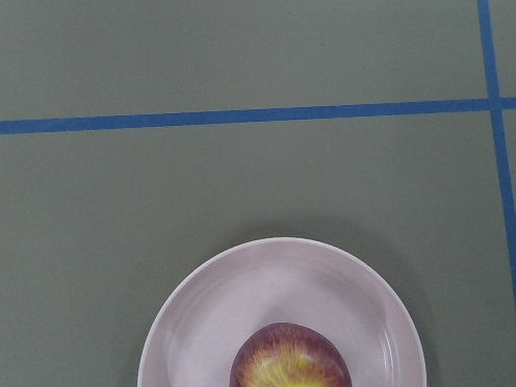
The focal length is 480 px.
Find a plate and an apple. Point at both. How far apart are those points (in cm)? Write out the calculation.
Plate: pixel (308, 283), depth ≈ 36.1 cm
Apple: pixel (290, 375), depth ≈ 28.7 cm
Offset in the image plane ≈ 4.2 cm
Depth offset = 36.1 - 28.7 = 7.4 cm
Distance = √(offset in the image plane² + depth offset²) = √(4.2² + 7.4²) = 8.5 cm
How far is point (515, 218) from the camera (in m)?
0.39
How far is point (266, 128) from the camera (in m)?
0.38
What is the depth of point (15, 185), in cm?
35.6
